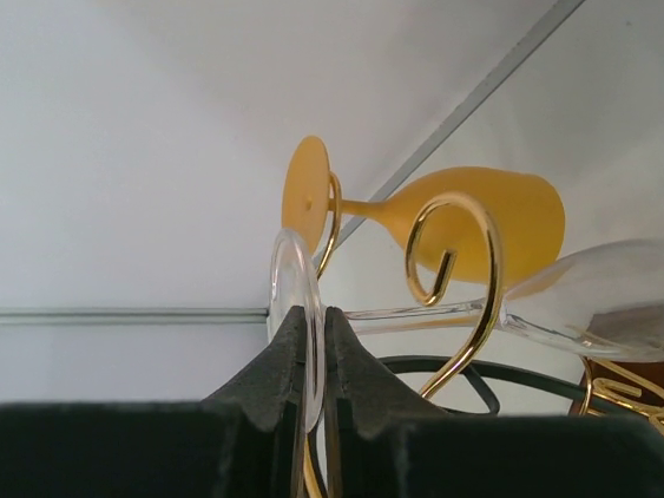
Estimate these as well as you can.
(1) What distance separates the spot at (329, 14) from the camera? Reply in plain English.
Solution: Looks like 420 millimetres.
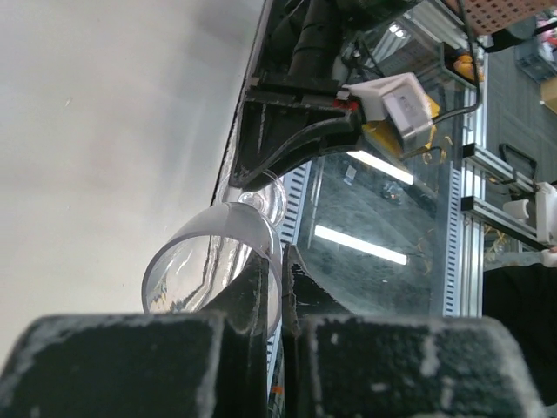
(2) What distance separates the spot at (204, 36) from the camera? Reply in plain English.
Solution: Looks like 454 millimetres.
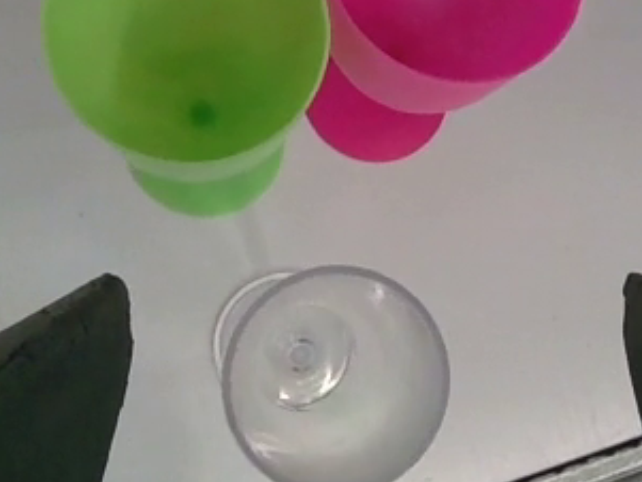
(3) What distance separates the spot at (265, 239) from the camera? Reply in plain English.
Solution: Looks like 409 millimetres.
